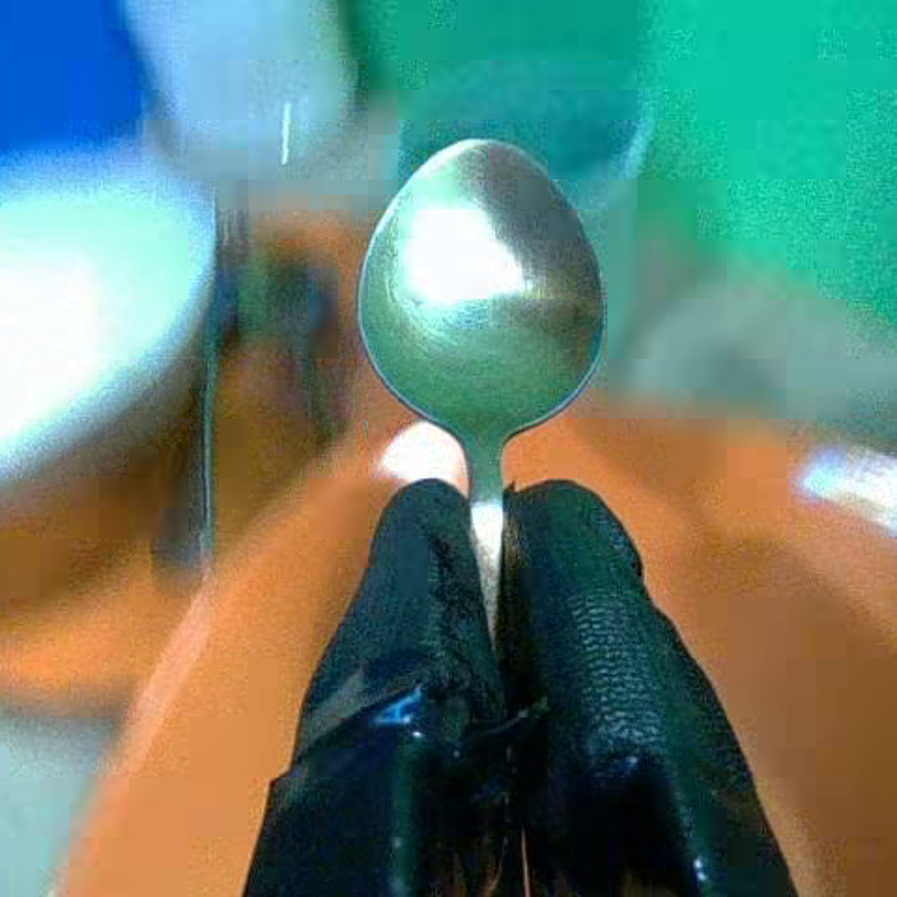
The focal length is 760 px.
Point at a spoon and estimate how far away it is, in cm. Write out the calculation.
Location: (479, 290)
Opposite edges: (418, 412), (603, 330)
Apparent size = √((603 − 418)² + (412 − 330)²) = 202 px
Actual size ≈ 3.4 cm
Distance = focal length × actual size / apparent size = 760 × 3.4 / 202 = 12.8 cm
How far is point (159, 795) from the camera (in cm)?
14.1
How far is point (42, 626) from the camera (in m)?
0.208
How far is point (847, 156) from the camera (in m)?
0.230
